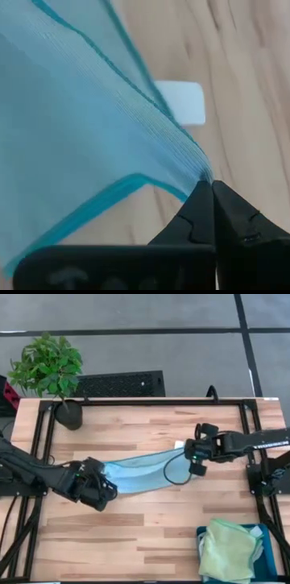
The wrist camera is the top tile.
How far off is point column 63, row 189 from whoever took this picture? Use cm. roughly 18.1cm
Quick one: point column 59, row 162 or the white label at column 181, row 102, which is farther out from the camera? the white label at column 181, row 102
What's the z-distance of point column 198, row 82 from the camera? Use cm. roughly 21.7cm
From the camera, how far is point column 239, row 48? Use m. roughly 0.232m
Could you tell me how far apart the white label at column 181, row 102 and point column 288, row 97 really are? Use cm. roughly 12.1cm
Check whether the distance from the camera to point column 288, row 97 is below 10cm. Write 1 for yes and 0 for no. 0
